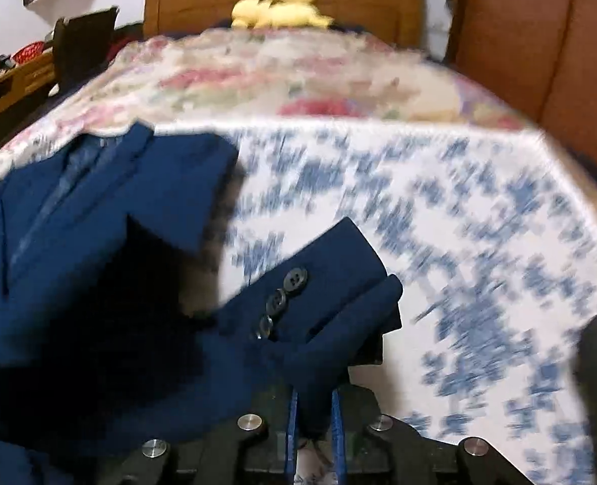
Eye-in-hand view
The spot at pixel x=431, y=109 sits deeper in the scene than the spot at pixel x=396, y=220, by 0.200 m.
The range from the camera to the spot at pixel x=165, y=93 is 0.554 m.
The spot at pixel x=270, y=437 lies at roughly 0.067 m from the camera.
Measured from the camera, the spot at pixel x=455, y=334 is 0.148 m away.
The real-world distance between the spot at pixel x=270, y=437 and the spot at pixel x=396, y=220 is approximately 0.186 m.
